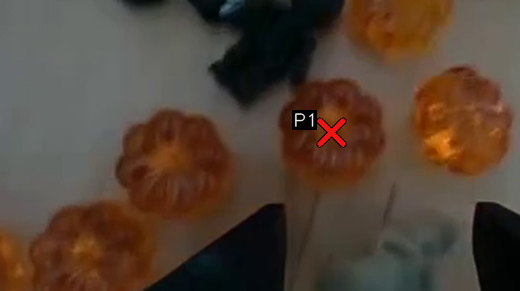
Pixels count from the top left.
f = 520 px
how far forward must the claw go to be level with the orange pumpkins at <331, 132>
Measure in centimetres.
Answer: 0.9 cm forward.
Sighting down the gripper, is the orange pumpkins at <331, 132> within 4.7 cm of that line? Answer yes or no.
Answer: Yes.
